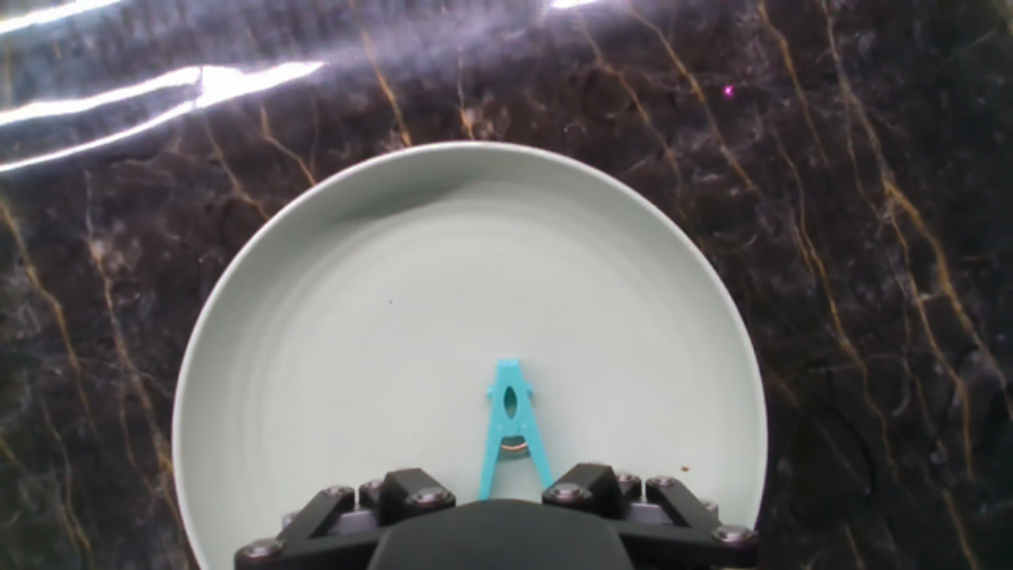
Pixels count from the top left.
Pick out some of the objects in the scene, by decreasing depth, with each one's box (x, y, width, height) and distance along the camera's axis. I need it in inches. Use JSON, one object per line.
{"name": "white round plate", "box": [173, 142, 593, 428], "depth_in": 10.4}
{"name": "turquoise plastic clothespin", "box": [480, 359, 74, 141], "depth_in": 10.1}

